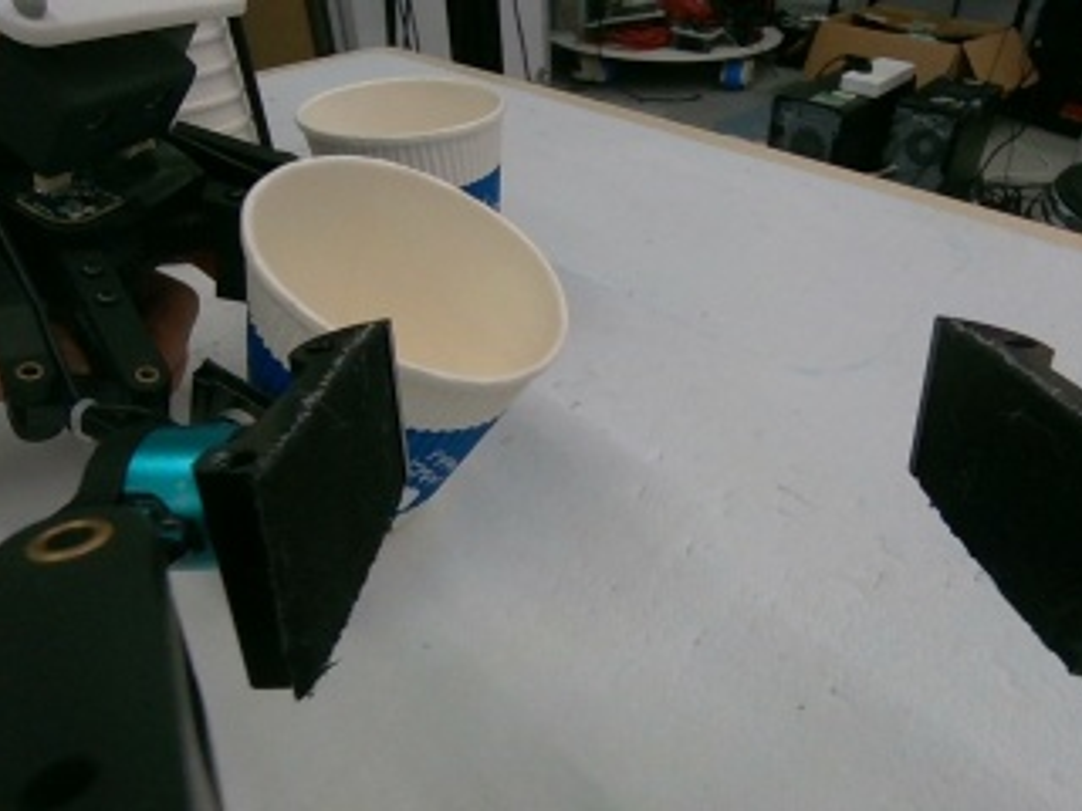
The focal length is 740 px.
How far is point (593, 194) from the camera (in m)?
0.448
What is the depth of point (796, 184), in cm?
46.1
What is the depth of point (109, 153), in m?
0.194
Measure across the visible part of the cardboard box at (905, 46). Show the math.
Real size ≈ 72.0 cm
Edge pixels: (815, 38), (1030, 58)
Apparent size = √((1030 - 815)² + (58 - 38)²) = 216 px
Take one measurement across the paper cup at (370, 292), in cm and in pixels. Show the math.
Real size ≈ 7.6 cm
Edge pixels: (253, 189), (501, 408)
Apparent size = √((501 - 253)² + (408 - 189)²) = 331 px
